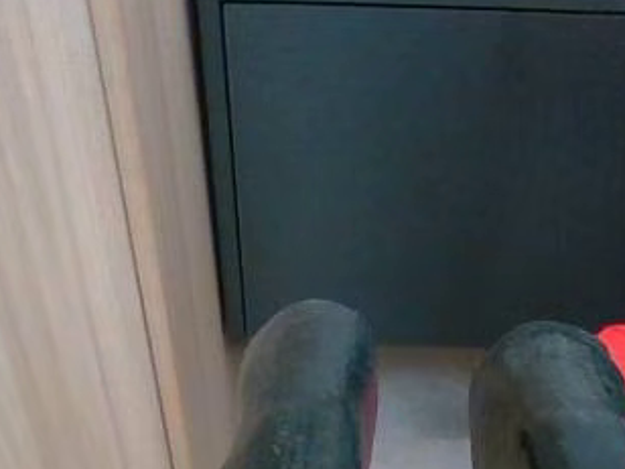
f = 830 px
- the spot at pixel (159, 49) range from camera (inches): 22.1
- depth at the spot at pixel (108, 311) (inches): 22.7
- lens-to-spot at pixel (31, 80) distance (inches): 19.5
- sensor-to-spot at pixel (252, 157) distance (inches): 27.3
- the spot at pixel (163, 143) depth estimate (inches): 22.4
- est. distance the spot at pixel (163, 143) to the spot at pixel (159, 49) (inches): 2.4
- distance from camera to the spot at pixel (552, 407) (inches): 3.0
